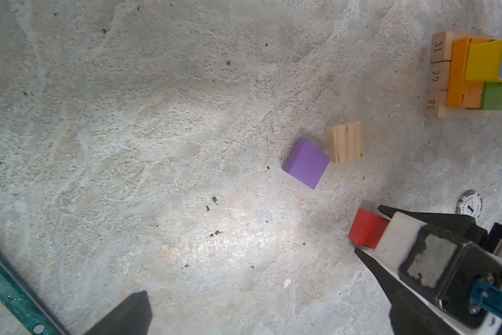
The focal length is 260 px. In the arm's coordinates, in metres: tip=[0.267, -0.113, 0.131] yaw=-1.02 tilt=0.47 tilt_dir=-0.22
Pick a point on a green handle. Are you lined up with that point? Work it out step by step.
Green handle: at (8, 289)
Spot straight below the gripper: (216, 202)
Gap right in the picture ≈ -0.132 m
Gap up in the picture ≈ -0.037 m
Picture right, in the arm's axes = (cos(yaw), sin(yaw)) = (cos(-1.02), sin(-1.02)) = (0.523, -0.852)
Picture up, in the arm's axes = (-sin(yaw), cos(yaw)) = (0.852, 0.523)
Move = gap right * picture right + gap up * picture up = -0.132 * (0.523, -0.852) + (-0.037) * (0.852, 0.523) = (-0.101, 0.093) m
Goal = tip + move = (0.267, -0.113) + (-0.101, 0.093) = (0.166, -0.020) m
Distance to move = sqrt((-0.101)^2 + 0.093^2) = 0.137 m
Lined up (within 0.02 m)? 0.137 >= 0.02, so no
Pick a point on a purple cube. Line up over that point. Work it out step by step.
Purple cube: at (306, 163)
Spot straight below the gripper: (216, 202)
Gap right in the picture ≈ 0.071 m
Gap up in the picture ≈ 0.027 m
Picture right, in the arm's axes = (cos(yaw), sin(yaw)) = (cos(-1.02), sin(-1.02)) = (0.523, -0.852)
Picture up, in the arm's axes = (-sin(yaw), cos(yaw)) = (0.852, 0.523)
Move = gap right * picture right + gap up * picture up = 0.071 * (0.523, -0.852) + 0.027 * (0.852, 0.523) = (0.060, -0.046) m
Goal = tip + move = (0.267, -0.113) + (0.060, -0.046) = (0.327, -0.159) m
Distance to move = sqrt(0.060^2 + (-0.046)^2) = 0.076 m
Lined up already (within 0.02 m)? 0.076 >= 0.02, so no
